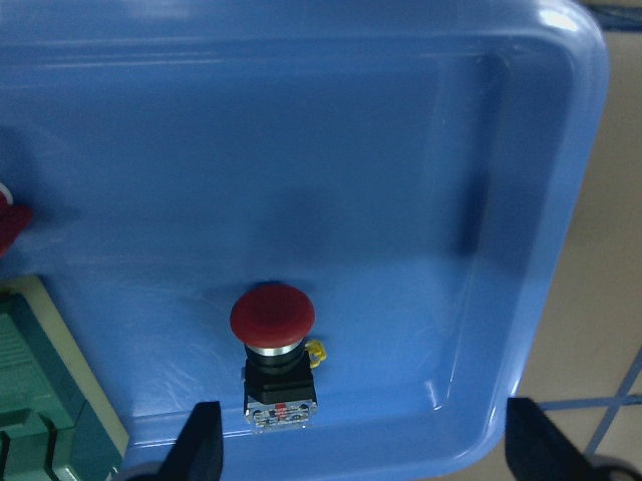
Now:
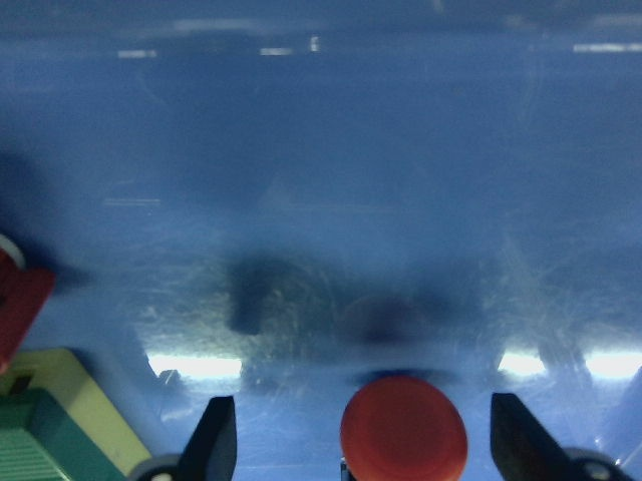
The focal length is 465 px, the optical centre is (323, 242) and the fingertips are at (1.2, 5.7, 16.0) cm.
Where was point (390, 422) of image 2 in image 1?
[262, 305]
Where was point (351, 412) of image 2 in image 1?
[237, 306]
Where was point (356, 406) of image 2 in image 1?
[240, 302]
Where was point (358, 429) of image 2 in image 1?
[241, 313]
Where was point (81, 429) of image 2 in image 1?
[47, 337]
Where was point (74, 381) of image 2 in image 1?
[41, 299]
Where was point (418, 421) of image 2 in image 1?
[281, 302]
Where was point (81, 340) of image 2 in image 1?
[44, 268]
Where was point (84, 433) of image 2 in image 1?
[49, 341]
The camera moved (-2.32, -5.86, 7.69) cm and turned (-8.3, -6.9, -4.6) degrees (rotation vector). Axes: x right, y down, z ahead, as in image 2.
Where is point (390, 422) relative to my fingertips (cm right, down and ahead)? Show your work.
In image 1: (262, 305)
Lens distortion: small
Corrected for the turn = (262, 305) rotated by (8.3, 6.9, 4.6) degrees = (317, 234)
Disparity in y = 234 - 422 = -188 px
Pixels from centre = 234 - 242 = -8 px
Depth = (focal length · move down - pixels from centre · move ahead) / disparity = (465 · (-5.86) - (-8) · 7.69) / (-188) = (-2724.9 - (-61.52)) / (-188) = -2663.38 / (-188) = 14.2 cm
Right of the camera = (x - centre x) · depth / focal length = (390 - 323) · 14.2 / 465 = 2.0 cm
Down from the camera = (y - centre y) · depth / focal length = (422 - 242) · 14.2 / 465 = 5.5 cm
Offset = (right, down, depth) - fingertips = (2.0, 5.5, 14.2) - (1.2, 5.7, 16.0) = (0.8, -0.2, -1.8) cm
Between the fingers? yes
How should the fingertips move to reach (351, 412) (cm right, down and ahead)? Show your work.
In image 1: (237, 306)
Lens distortion: small
Corrected for the turn = (237, 306) rotated by (8.3, 6.9, 4.6) degrees = (292, 233)
Disparity in y = 233 - 412 = -179 px
Pixels from centre = 233 - 242 = -9 px
Depth = (focal length · move down - pixels from centre · move ahead) / disparity = (465 · (-5.86) - (-9) · 7.69) / (-179) = (-2724.9 - (-69.21)) / (-179) = -2655.69 / (-179) = 14.8 cm
Right of the camera = (x - centre x) · depth / focal length = (351 - 323) · 14.8 / 465 = 0.9 cm
Down from the camera = (y - centre y) · depth / focal length = (412 - 242) · 14.8 / 465 = 5.4 cm
Offset = (right, down, depth) - fingertips = (0.9, 5.4, 14.8) - (1.2, 5.7, 16.0) = (-0.3, -0.3, -1.2) cm
Between the fingers? yes
